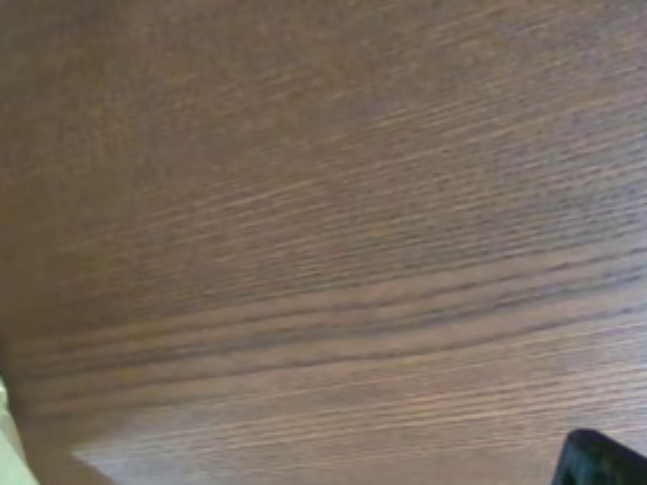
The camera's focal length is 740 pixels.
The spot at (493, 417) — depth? 10.7 inches
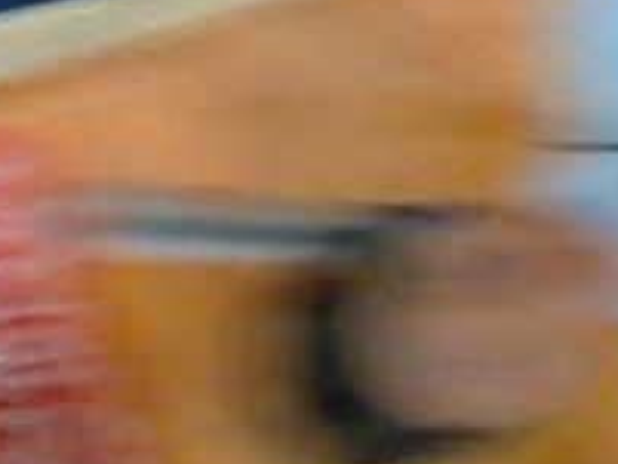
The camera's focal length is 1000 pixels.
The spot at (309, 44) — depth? 4.0 inches
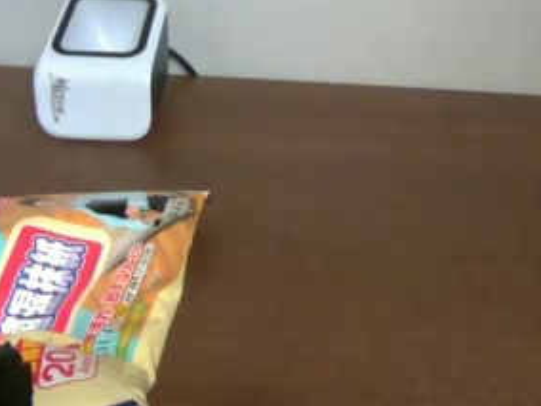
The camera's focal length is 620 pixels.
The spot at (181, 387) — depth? 12.1 inches
